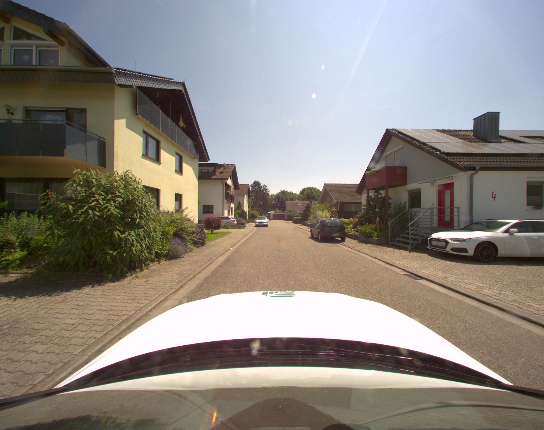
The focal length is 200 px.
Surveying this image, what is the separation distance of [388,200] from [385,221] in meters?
3.41

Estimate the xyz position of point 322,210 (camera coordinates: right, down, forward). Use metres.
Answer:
(6.15, -0.39, 27.04)

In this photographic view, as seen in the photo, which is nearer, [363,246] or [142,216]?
[142,216]

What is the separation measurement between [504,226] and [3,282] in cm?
1367

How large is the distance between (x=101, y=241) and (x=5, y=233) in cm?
310

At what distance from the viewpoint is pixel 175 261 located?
657cm

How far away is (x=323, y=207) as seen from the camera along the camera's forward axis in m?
27.1

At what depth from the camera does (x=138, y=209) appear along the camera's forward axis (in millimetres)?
5431

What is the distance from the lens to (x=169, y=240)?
24.6 feet

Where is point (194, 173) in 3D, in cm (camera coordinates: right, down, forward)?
(-686, -337, 1720)

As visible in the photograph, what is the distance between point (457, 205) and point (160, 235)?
12.0m

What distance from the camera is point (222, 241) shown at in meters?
11.4

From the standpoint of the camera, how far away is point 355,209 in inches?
1103

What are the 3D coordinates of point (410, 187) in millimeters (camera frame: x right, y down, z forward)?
(8089, -1547, 12230)

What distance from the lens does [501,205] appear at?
8.97m

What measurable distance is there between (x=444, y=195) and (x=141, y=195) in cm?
1285

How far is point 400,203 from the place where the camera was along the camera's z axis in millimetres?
13110

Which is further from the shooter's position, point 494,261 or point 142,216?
point 494,261

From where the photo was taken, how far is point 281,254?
25.4ft

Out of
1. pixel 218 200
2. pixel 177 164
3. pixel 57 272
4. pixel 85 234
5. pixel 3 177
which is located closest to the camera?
pixel 85 234

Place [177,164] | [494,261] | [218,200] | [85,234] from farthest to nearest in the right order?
[218,200], [177,164], [494,261], [85,234]

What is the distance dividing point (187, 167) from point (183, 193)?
84.4 inches
